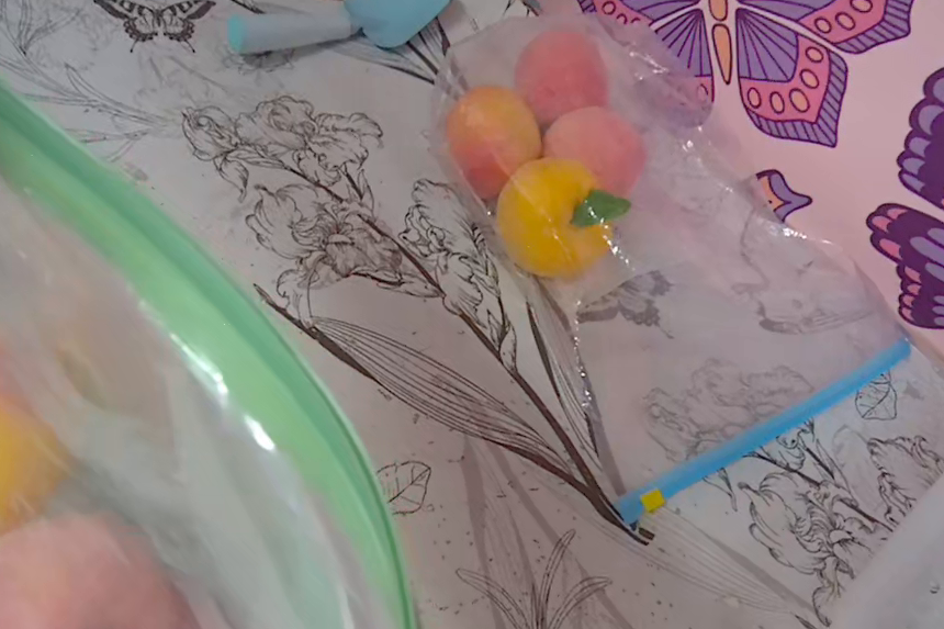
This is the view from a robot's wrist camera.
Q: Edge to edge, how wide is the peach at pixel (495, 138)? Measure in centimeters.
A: 5.9
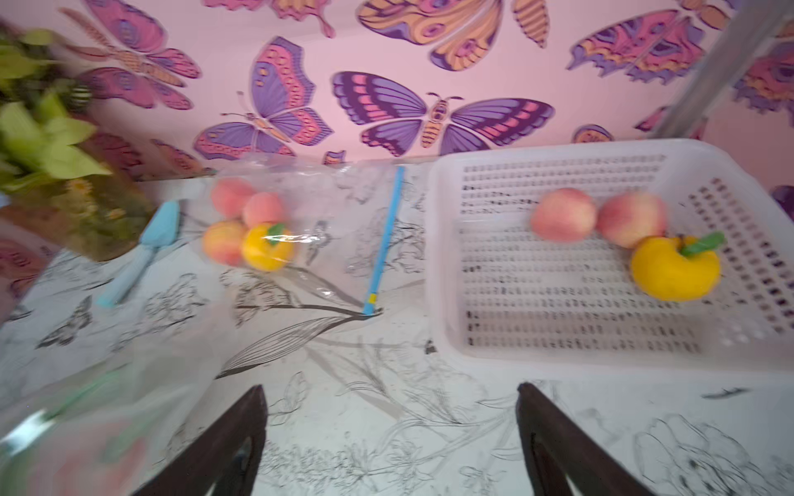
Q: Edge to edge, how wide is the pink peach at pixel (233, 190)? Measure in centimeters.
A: 5.9
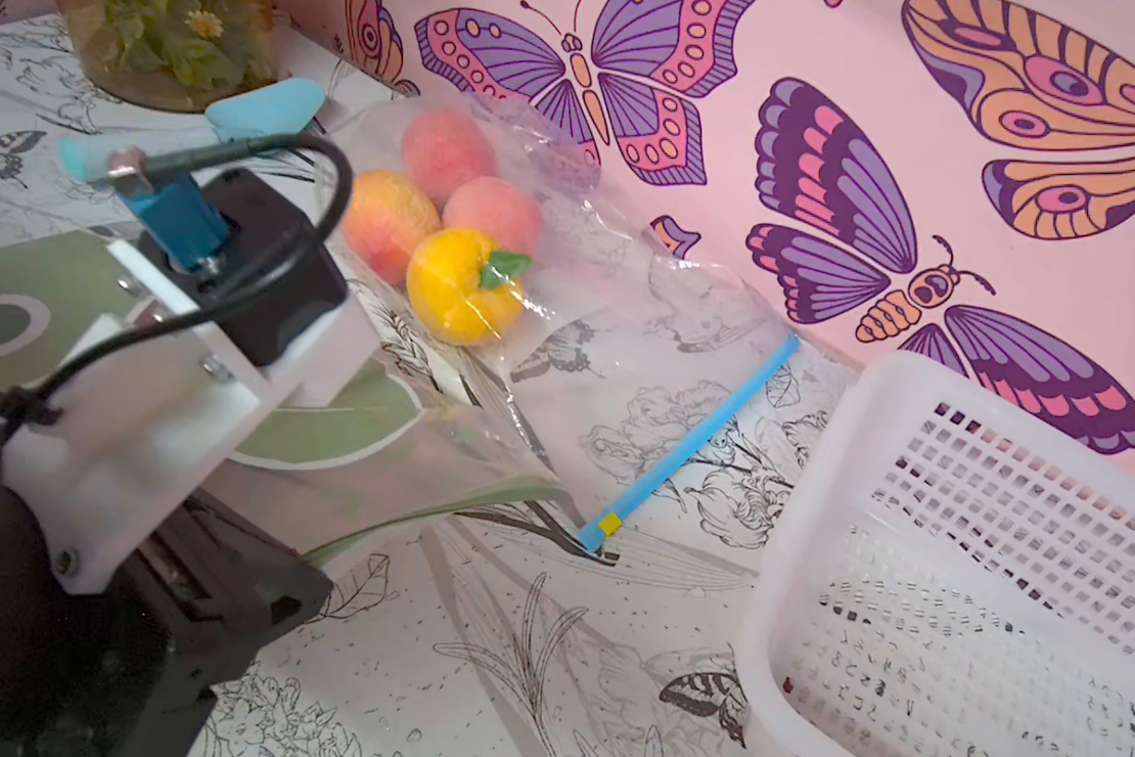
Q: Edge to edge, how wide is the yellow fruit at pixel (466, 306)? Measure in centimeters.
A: 7.3
